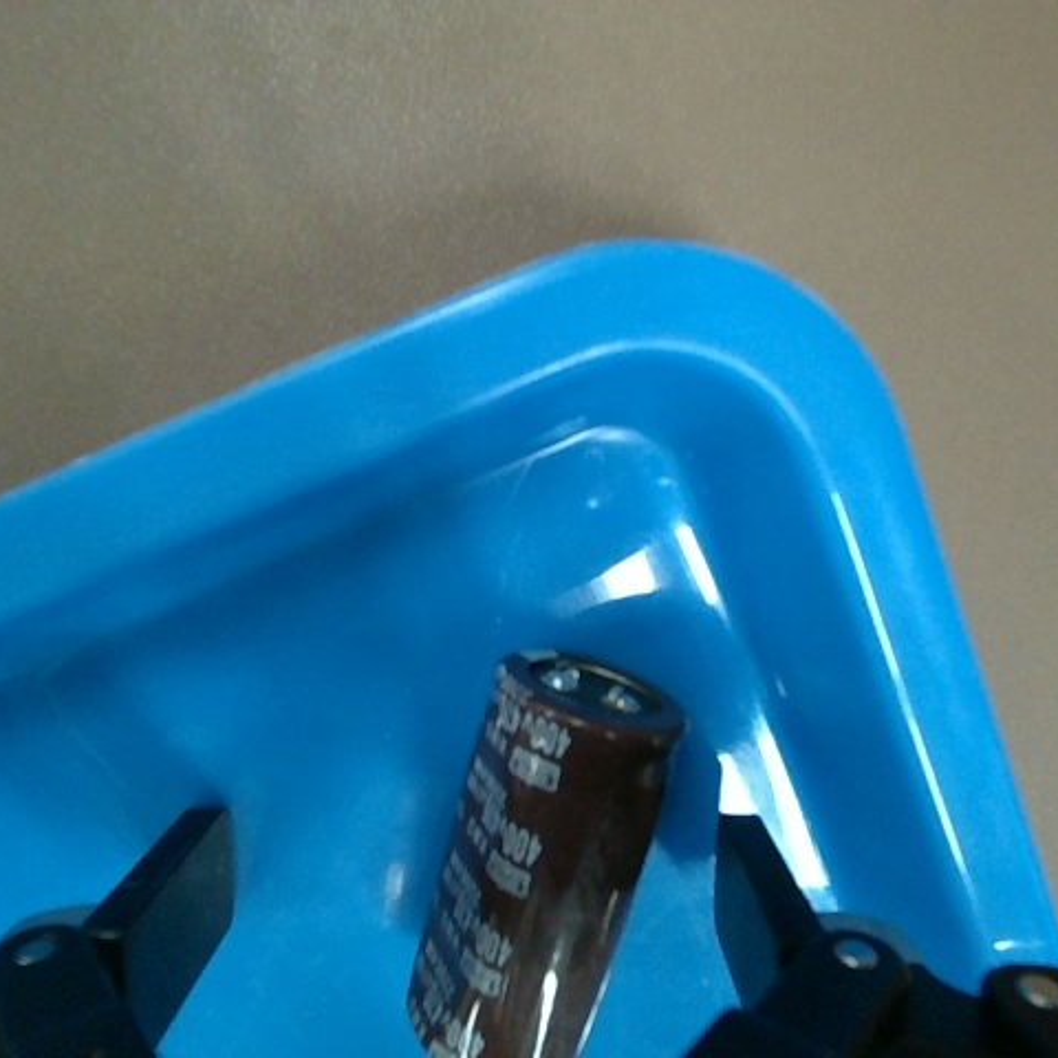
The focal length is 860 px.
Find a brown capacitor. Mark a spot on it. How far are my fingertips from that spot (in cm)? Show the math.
Where the fingertips would meet: pixel (473, 861), depth: about 16.4 cm
Brown capacitor: pixel (549, 860), depth: about 11.9 cm
Forward = object depth - fingertip depth = 11.9 - 16.4 = -4.5 cm
Right of the fingertips: about 1.3 cm
Down from the fingertips: about -1.7 cm
Total distance = sqrt(forward^2 + right^2 + down^2) = sqrt((-4.5)^2 + 1.3^2 + (-1.7)^2) = 5.0 cm
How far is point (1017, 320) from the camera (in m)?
0.139
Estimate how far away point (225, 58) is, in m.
0.123
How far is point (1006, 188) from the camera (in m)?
0.134
